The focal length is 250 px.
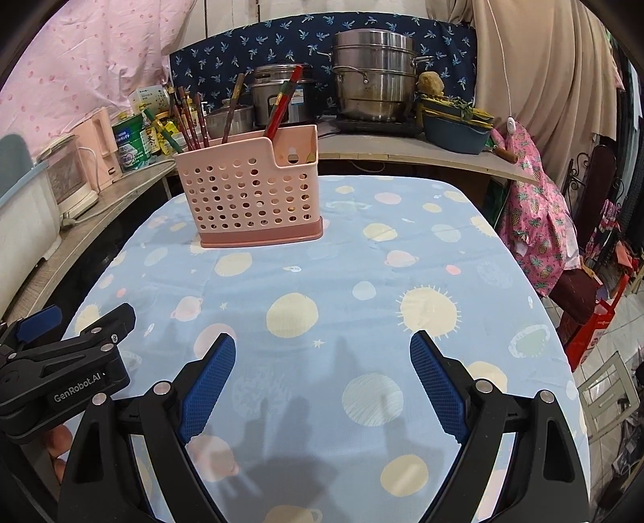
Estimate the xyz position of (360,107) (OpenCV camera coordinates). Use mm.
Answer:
(115, -509, 655)

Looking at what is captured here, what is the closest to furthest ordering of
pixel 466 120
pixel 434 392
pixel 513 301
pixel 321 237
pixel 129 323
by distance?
pixel 434 392 → pixel 129 323 → pixel 513 301 → pixel 321 237 → pixel 466 120

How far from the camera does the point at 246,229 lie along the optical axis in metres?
0.326

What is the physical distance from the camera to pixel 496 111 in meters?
0.714

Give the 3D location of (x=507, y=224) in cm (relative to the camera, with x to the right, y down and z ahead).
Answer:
(63.9, -15.9, 68.4)

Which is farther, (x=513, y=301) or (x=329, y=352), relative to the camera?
(x=513, y=301)

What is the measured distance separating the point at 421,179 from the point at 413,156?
0.093 metres

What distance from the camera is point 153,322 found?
0.241m

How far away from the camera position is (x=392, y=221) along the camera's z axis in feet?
1.202

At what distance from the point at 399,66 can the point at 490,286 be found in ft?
2.271

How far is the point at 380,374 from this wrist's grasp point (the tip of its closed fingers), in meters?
0.096

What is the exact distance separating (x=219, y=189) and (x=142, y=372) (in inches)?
9.26

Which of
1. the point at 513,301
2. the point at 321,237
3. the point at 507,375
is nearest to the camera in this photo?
the point at 507,375

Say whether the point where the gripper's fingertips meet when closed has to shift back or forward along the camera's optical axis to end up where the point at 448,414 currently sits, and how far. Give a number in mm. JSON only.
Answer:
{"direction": "back", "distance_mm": 60}

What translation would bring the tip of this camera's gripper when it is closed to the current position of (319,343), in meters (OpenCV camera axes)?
(-0.005, 0.030, 0.092)

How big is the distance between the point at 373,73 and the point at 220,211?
621 millimetres

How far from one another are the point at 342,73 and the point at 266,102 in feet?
0.937

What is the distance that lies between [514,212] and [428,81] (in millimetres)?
546

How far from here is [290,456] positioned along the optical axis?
5.81 inches

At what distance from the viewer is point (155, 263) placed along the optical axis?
1.061 feet

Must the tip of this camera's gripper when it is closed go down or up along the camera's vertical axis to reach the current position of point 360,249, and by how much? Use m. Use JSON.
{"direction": "up", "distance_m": 0.063}

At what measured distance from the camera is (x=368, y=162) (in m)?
0.580

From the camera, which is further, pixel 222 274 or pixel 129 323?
pixel 222 274

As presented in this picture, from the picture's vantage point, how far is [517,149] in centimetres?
63.8

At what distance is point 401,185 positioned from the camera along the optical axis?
0.470 m

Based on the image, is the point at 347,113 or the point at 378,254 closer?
the point at 378,254

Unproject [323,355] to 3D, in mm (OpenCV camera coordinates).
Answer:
(0, 75, 213)
